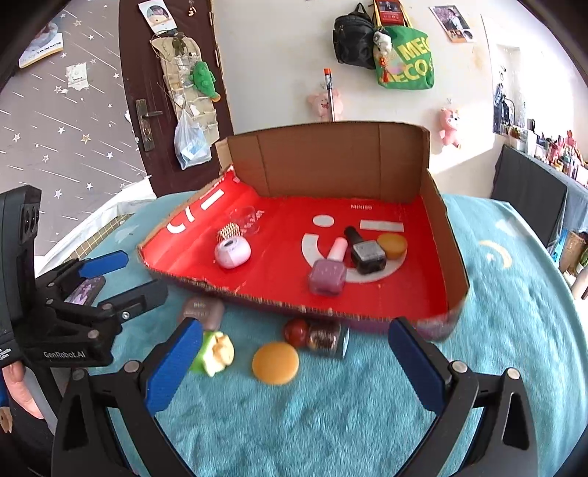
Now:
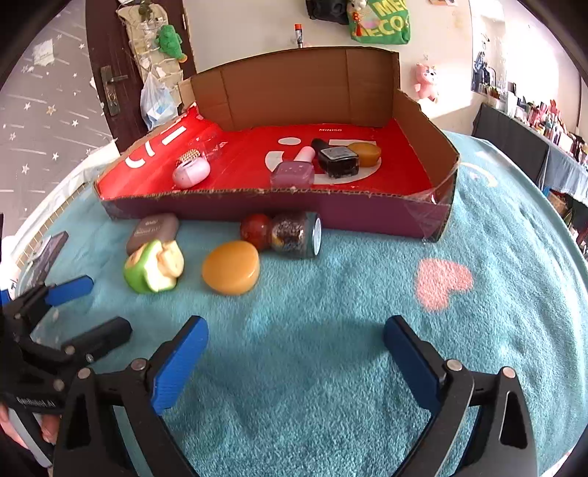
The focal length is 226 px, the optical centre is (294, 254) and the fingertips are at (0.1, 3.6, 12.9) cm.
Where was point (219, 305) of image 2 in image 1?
[264, 390]
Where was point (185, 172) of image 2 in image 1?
[228, 254]
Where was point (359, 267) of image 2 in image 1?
[375, 368]
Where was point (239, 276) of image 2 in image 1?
[282, 374]
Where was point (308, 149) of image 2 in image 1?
[341, 241]
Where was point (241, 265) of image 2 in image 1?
[285, 366]
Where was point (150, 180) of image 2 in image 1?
[191, 249]
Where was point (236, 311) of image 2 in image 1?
[278, 396]
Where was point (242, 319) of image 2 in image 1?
[283, 404]
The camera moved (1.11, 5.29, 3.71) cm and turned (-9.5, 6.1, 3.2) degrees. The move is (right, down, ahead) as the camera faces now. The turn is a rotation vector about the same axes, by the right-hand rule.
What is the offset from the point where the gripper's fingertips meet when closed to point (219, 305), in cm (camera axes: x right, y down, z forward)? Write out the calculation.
Match in image 1: (264, 390)
Lens distortion: too large to triangulate
Depth by eye ≈ 13.4 cm
Right of the camera ≈ -4.8 cm
Down from the camera ≈ 3.2 cm
From the fingertips = (right, down, depth) - fingertips = (-4.8, 3.2, 13.4) - (0.1, 3.6, 12.9) = (-4.9, -0.4, 0.5) cm
Is that point where the fingertips would close? maybe
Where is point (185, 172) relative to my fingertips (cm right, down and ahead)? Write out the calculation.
Match in image 1: (228, 254)
Lens distortion: too large to triangulate
Depth by eye ≈ 21.6 cm
Right of the camera ≈ -12.1 cm
Down from the camera ≈ -9.1 cm
From the fingertips = (right, down, depth) - fingertips = (-12.1, -9.1, 21.6) - (0.1, 3.6, 12.9) = (-12.2, -12.7, 8.7) cm
Is that point where the fingertips would close? no
